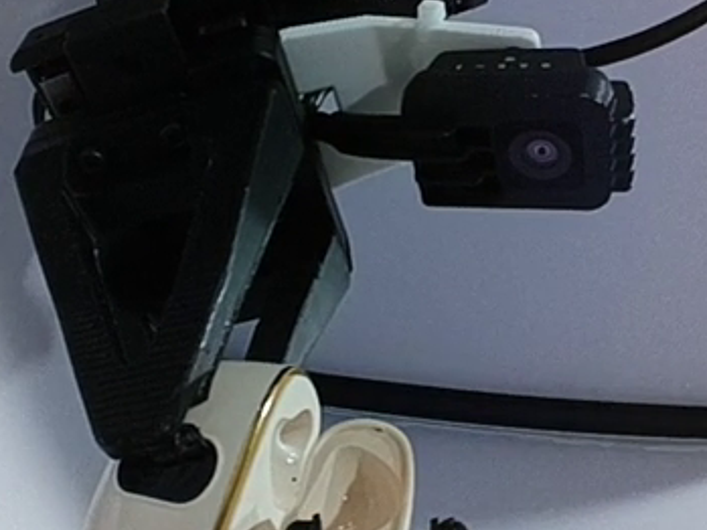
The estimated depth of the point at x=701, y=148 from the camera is 60 centimetres.
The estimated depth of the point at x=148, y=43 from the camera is 14 centimetres.
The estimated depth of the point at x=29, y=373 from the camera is 55 centimetres.
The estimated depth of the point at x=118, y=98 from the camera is 15 centimetres.
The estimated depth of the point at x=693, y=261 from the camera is 67 centimetres.
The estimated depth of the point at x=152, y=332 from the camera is 13 centimetres.
